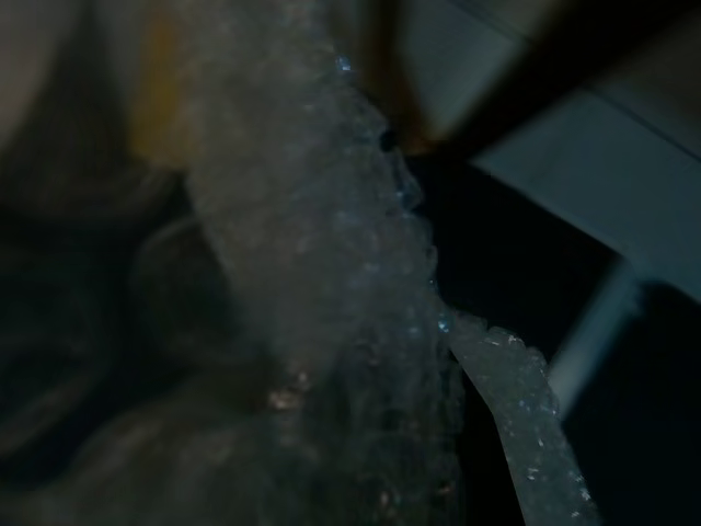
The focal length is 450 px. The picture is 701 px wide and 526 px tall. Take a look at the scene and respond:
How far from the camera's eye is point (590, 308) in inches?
24.16

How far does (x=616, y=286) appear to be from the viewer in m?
0.612

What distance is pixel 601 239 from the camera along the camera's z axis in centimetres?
61.5

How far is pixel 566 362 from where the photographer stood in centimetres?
61.5

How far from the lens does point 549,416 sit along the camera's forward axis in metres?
0.111

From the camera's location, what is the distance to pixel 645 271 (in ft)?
2.000
